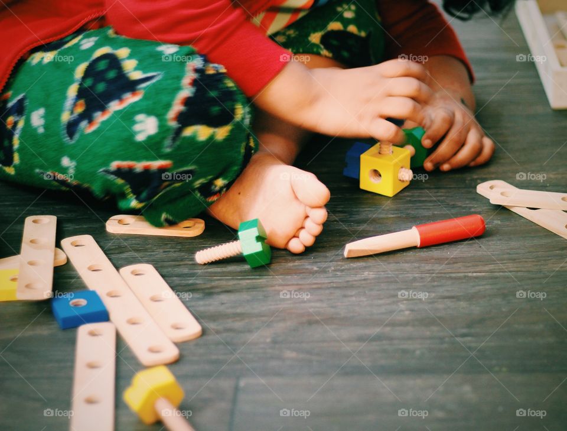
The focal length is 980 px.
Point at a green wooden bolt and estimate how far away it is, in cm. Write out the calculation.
Location: (241, 246)
Edges: (195, 258), (267, 237)
Size in the image = √((267 − 195)² + (258 − 237)²) = 75 px
True size ≈ 6.6 cm
Depth = focal length × true size ÷ size in the image = 980 × 6.6 ÷ 75 = 86.2 cm
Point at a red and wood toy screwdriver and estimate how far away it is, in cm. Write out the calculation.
Location: (420, 236)
Edges: (344, 250), (484, 223)
Size in the image = √((484 − 344)² + (250 − 223)²) = 143 px
True size ≈ 12.8 cm
Depth = focal length × true size ÷ size in the image = 980 × 12.8 ÷ 143 = 87.7 cm
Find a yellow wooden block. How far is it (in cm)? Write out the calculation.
Location: (152, 392)
Edges: (132, 409), (173, 375)
Size in the image = √((173 − 132)² + (409 − 375)²) = 53 px
True size ≈ 3.8 cm
Depth = focal length × true size ÷ size in the image = 980 × 3.8 ÷ 53 = 70.3 cm
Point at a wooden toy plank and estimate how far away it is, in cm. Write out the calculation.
Location: (120, 302)
Edges: (70, 237), (166, 362)
Size in the image = √((166 − 70)² + (362 − 237)²) = 158 px
True size ≈ 13.1 cm
Depth = focal length × true size ÷ size in the image = 980 × 13.1 ÷ 158 = 81.3 cm
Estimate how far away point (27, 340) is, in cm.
78.4
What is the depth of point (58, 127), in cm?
89.6
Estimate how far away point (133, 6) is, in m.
0.894
